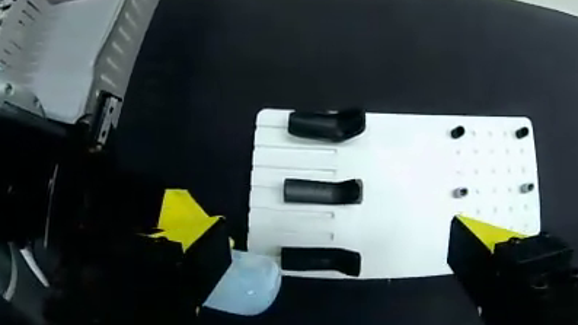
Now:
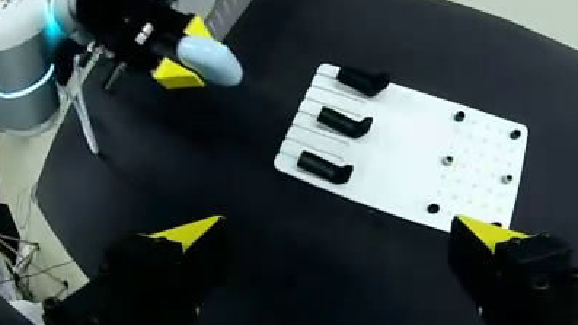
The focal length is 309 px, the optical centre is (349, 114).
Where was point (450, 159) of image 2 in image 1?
[464, 191]
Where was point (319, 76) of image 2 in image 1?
[262, 129]
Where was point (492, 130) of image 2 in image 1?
[496, 135]
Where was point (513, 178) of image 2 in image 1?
[533, 185]
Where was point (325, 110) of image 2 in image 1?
[290, 182]
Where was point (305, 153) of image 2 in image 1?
[285, 249]
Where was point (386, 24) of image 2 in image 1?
[327, 30]
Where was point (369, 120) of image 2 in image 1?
[355, 183]
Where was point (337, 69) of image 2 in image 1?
[285, 114]
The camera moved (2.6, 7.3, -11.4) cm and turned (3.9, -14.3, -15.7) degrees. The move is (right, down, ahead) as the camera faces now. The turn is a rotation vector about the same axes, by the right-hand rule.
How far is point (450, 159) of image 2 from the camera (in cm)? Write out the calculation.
Same point in image 1: (464, 191)
Lens distortion: too large to triangulate
Depth by eye ≈ 35.1 cm
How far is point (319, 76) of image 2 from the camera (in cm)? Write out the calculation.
Same point in image 1: (262, 129)
Lens distortion: small
With the camera's turn undone = (262, 129) rotated by (-3.9, 14.3, 15.7) degrees = (337, 136)
Disparity in y = 136 − 76 = 60 px
Pixels from centre = 136 − 114 = 22 px
Depth = (focal length × move down − pixels from centre × move ahead) / disparity = (309 × 7.3 − 22 × (-11.4)) / 60 = (2255.7 − (-250.8)) / 60 = 2506.5 / 60 = 41.8 cm
